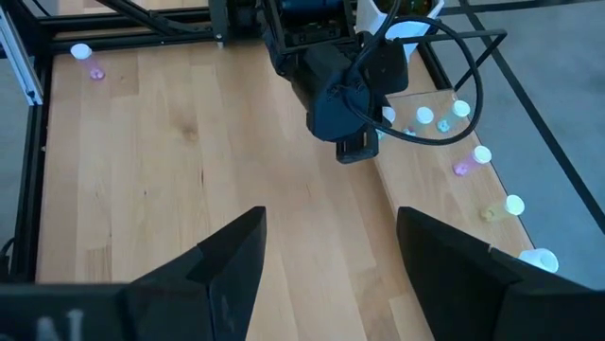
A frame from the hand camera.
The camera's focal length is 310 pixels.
Picture the camera frozen in place: which way must the white-topped bottle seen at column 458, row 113 move to reach the horizontal centre of the image?
Answer:
left
To be horizontally centred in the wrist-camera photo, does the white ribbed cap seen at column 425, row 116 need to move right or left?
Answer:
left
